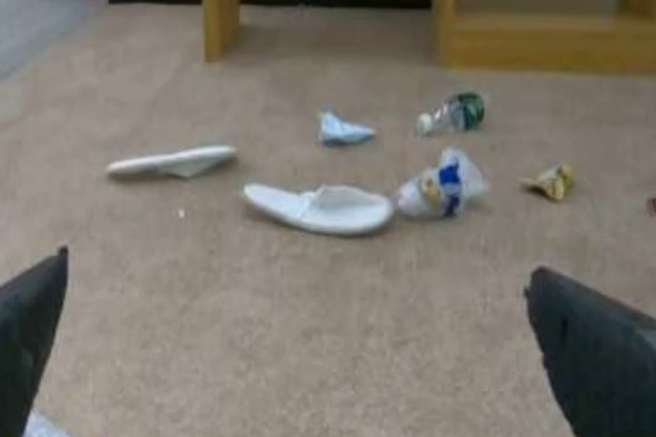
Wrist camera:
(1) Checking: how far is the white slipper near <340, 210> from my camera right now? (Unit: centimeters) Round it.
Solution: roughly 99 cm
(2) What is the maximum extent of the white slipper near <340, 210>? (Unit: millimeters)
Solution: roughly 227 mm
